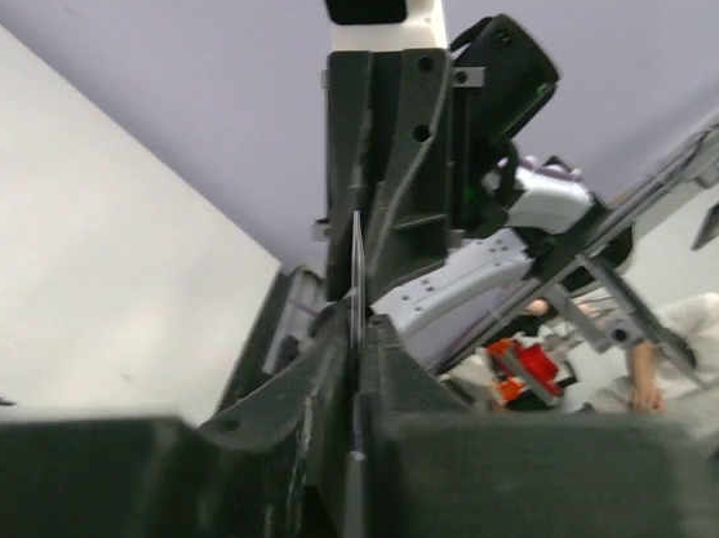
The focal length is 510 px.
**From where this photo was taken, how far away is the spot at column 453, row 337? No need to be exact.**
about 35 inches

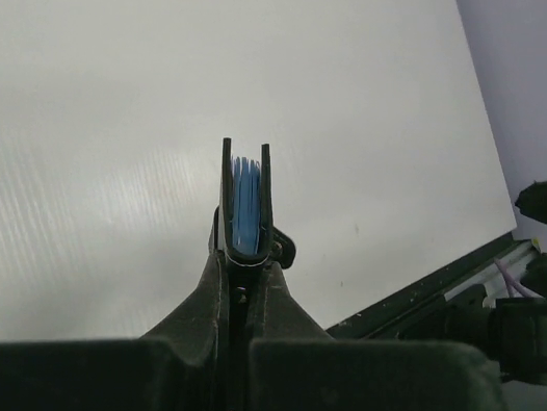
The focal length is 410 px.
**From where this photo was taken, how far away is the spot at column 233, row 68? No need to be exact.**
about 16 inches

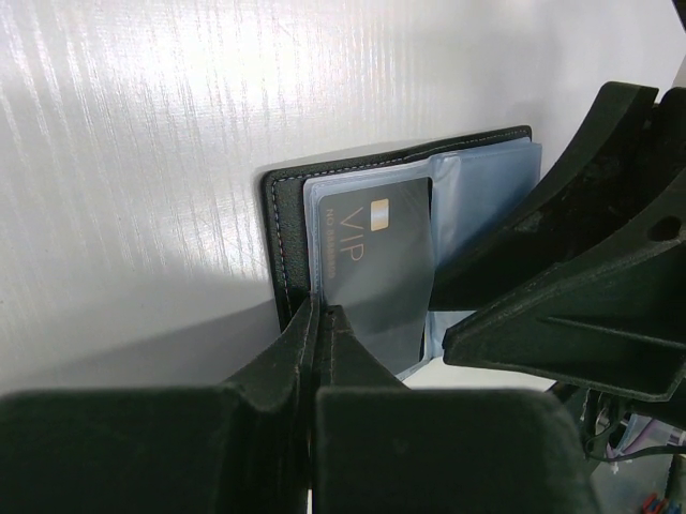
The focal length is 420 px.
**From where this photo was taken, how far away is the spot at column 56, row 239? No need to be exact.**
about 4 inches

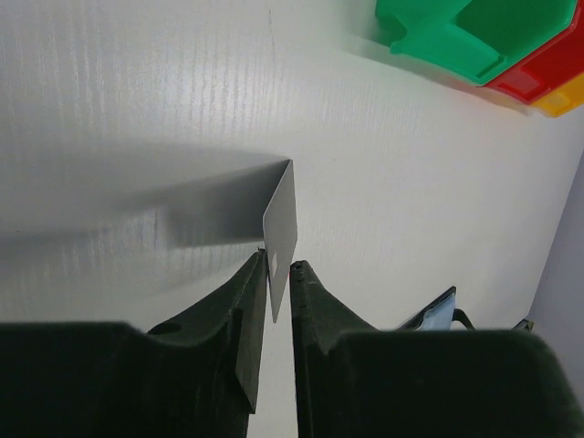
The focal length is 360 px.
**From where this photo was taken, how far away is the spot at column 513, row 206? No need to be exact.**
about 21 inches

